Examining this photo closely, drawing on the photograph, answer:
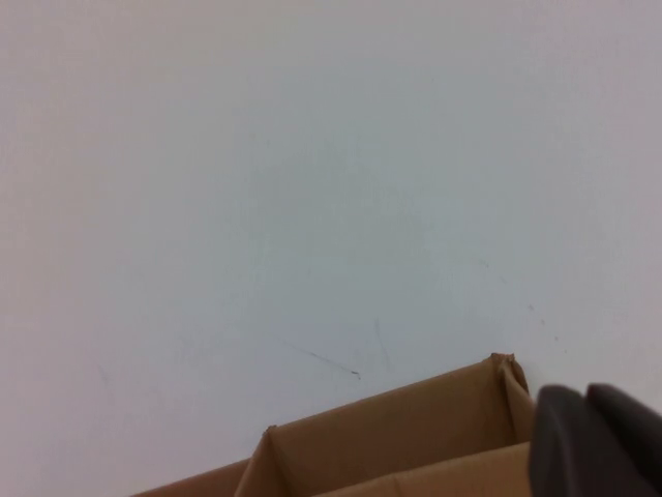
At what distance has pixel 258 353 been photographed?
0.670 meters

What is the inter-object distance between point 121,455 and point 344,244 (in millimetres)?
357

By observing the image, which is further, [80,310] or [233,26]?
[80,310]

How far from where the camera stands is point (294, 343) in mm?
662

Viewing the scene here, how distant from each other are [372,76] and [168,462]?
47.5cm

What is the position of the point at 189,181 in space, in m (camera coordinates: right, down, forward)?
(-0.142, -0.082, 0.642)

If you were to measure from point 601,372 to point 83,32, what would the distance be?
0.612 m

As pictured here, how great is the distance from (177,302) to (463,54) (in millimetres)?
381

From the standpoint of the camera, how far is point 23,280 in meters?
0.690

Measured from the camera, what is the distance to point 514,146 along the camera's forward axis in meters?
0.591

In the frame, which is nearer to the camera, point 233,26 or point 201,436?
point 233,26

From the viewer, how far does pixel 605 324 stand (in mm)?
613

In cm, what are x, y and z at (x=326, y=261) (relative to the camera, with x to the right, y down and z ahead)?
(-0.3, -0.1, 63.9)

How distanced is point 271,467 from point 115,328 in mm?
226

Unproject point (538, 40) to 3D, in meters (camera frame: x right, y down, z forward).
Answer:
(0.188, -0.199, 0.568)

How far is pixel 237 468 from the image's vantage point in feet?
2.267

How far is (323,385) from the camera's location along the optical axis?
0.667 m

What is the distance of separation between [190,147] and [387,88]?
0.671ft

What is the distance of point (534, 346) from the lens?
62.7 cm

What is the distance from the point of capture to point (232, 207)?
2.104 feet

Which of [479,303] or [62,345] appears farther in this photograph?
[62,345]
